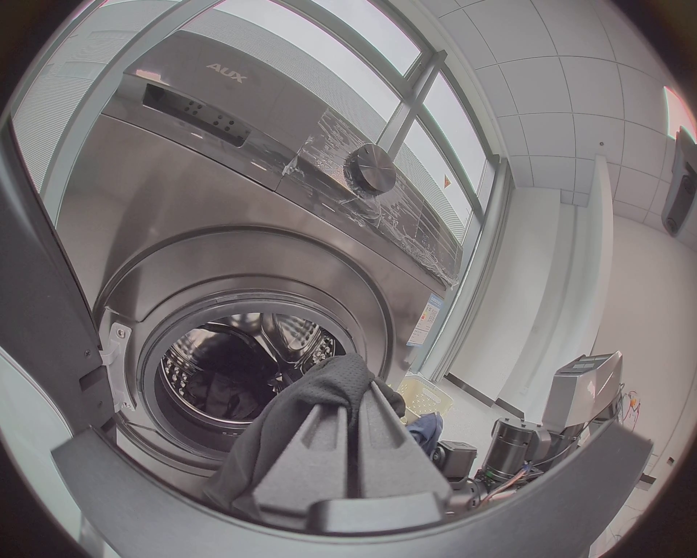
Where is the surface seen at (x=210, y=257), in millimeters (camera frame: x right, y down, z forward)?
(-128, -19, 152)

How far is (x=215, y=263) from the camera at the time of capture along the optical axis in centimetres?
15.6

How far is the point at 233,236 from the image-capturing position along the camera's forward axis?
0.517ft

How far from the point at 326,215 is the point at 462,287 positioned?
209.3cm

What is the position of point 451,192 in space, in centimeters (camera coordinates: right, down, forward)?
(98.1, -81.2, 156.7)

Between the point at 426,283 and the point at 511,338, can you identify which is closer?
the point at 426,283

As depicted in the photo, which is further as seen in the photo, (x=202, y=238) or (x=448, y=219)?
(x=448, y=219)

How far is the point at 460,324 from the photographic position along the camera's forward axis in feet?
5.861

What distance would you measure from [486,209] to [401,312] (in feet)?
7.734

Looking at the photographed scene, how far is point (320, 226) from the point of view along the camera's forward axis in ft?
0.626

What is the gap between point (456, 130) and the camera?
138.1 centimetres

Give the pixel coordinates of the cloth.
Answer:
(305, 410)

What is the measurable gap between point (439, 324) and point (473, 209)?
4.492 ft

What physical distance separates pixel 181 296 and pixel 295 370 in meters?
0.505

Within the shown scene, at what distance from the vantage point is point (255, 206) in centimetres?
15.4

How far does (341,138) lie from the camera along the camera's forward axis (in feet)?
0.572

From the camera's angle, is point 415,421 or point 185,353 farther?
point 415,421

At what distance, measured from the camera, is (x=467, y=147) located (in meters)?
1.553
